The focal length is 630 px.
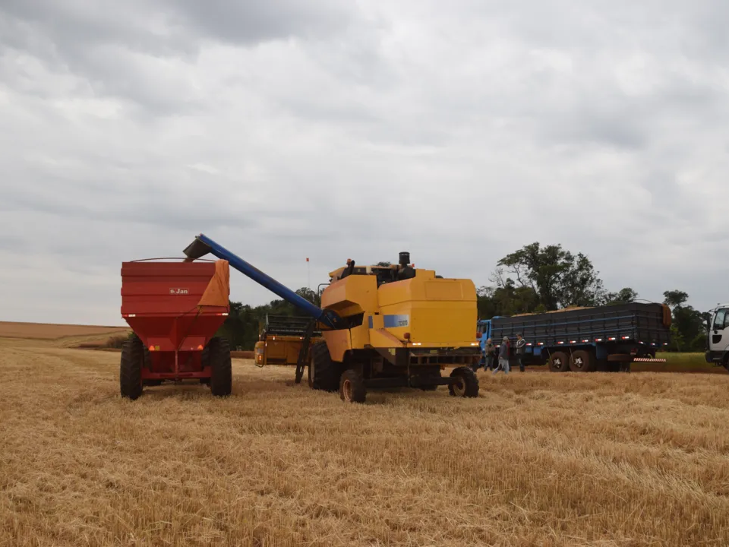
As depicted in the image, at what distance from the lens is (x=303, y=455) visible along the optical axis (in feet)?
20.4

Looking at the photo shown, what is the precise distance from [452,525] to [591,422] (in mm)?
5059

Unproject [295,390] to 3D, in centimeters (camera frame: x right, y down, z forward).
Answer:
(-150, 256, 1374)

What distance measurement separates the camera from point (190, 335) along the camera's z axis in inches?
469

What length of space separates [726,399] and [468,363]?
460cm

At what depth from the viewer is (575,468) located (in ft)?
18.4

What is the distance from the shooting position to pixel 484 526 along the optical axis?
4.05 metres

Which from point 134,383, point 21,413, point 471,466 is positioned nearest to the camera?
point 471,466

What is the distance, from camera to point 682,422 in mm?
8600

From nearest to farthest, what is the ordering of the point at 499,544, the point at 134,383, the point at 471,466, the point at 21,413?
the point at 499,544 → the point at 471,466 → the point at 21,413 → the point at 134,383

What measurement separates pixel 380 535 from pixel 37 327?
58.0 meters

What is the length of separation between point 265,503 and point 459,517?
142 cm

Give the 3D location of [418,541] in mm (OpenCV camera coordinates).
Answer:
(335, 1675, 3912)

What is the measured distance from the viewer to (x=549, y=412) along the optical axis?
9.53 meters

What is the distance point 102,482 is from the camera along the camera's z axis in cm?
522

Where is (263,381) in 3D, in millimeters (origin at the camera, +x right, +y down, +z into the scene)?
(-2676, 2865, 16707)

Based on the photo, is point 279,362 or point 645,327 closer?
point 279,362

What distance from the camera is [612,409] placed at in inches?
391

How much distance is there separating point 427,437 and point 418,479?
7.08 ft

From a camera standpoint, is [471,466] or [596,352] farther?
[596,352]

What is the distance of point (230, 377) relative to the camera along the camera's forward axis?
39.6 ft

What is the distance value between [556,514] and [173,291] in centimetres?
889
